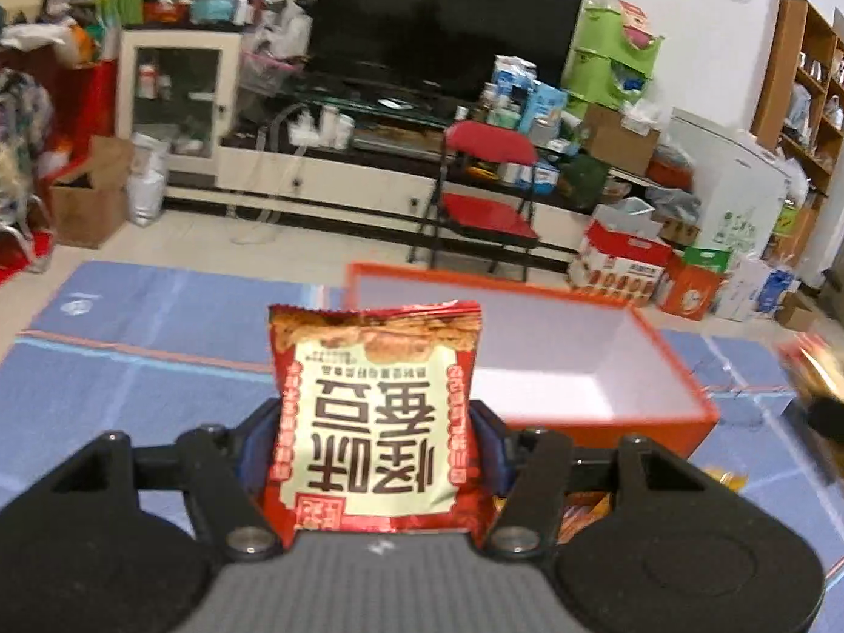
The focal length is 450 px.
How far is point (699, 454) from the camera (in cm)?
38.3
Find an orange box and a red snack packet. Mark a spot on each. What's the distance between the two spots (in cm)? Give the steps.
Orange box: pixel (689, 287), depth ≈ 156.8 cm
Red snack packet: pixel (375, 441), depth ≈ 12.6 cm
Difference in the image plane ≈ 125.8 cm
Depth difference = 156.8 − 12.6 = 144.2 cm
Straight-line distance = √(difference in the image plane² + depth difference²) = √(125.8² + 144.2²) = 191.4 cm
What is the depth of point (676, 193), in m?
1.54
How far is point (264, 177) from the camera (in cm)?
145.5
